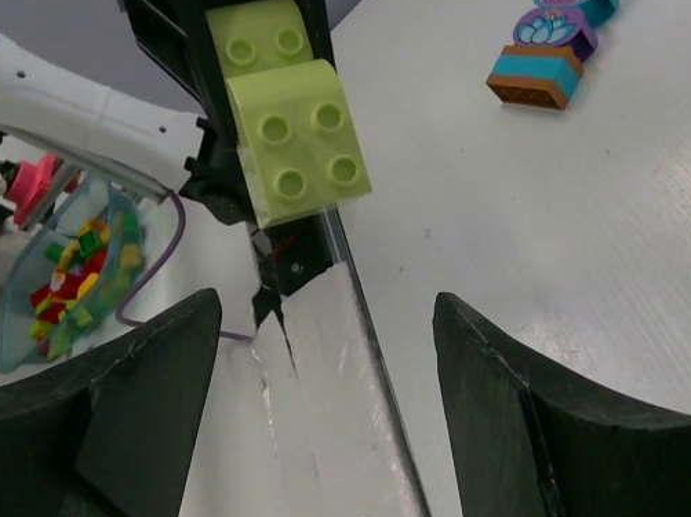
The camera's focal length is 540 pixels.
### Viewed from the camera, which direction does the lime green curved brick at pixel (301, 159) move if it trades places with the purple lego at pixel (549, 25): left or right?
right

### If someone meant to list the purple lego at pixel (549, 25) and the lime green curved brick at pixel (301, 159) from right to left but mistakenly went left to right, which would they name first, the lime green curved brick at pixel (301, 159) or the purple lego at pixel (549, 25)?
the lime green curved brick

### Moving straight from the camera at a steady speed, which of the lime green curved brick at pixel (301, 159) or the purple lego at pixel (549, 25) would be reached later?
the purple lego

